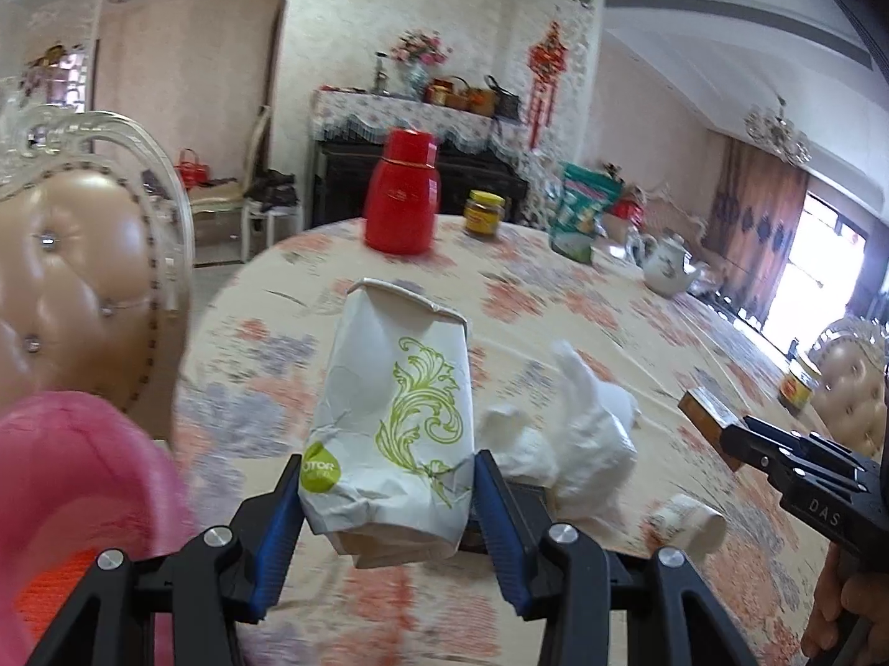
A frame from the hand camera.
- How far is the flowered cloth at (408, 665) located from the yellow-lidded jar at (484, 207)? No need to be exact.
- About 89 cm
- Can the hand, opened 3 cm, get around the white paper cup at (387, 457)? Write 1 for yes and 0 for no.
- 0
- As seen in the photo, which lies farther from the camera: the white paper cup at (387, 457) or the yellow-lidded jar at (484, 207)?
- The yellow-lidded jar
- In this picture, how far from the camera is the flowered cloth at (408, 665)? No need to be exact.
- About 17 cm
